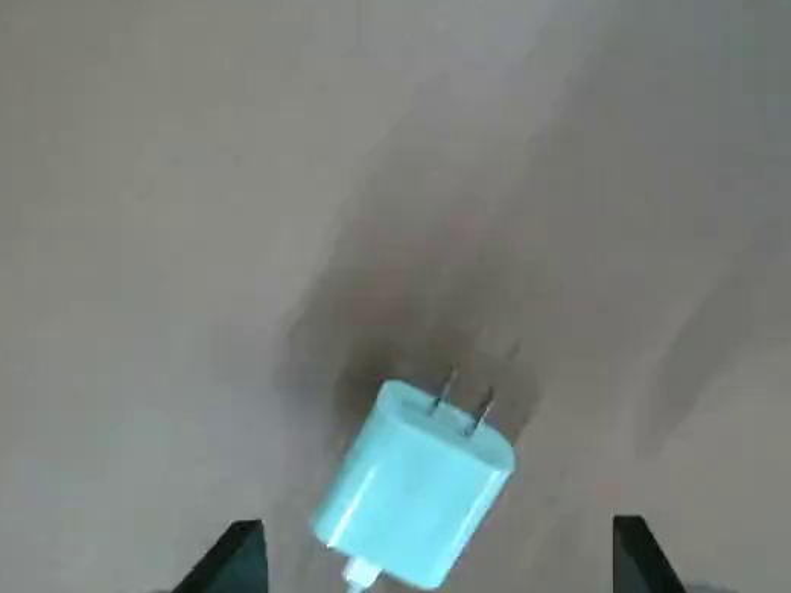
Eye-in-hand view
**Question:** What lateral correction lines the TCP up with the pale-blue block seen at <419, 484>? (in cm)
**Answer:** 0.7 cm to the left

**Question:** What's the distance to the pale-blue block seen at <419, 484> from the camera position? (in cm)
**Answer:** 15.8 cm

